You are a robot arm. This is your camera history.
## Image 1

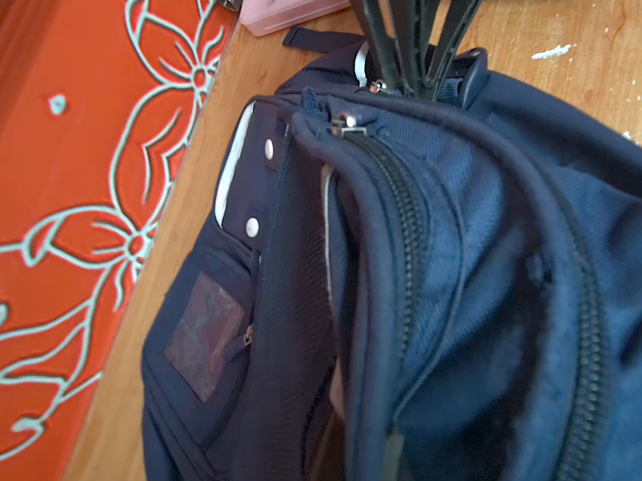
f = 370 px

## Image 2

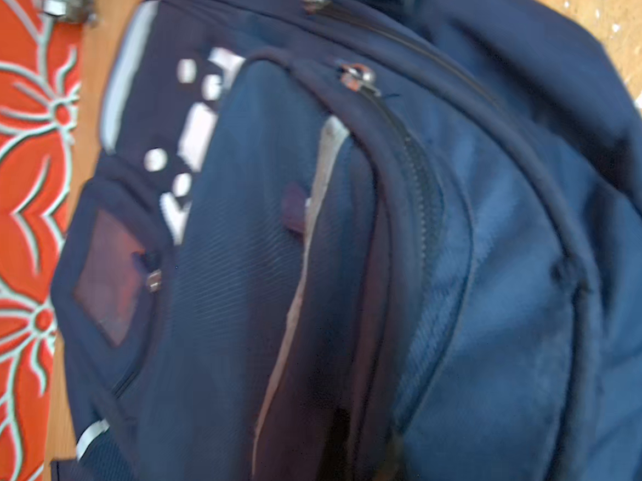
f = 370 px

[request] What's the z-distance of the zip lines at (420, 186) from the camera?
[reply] 80 mm
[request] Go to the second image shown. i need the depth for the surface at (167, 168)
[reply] 249 mm
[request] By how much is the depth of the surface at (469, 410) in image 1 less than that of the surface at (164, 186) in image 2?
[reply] 154 mm
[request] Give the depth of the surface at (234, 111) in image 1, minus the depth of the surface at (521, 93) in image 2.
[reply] 334 mm
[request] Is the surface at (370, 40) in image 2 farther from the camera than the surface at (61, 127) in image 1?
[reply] No
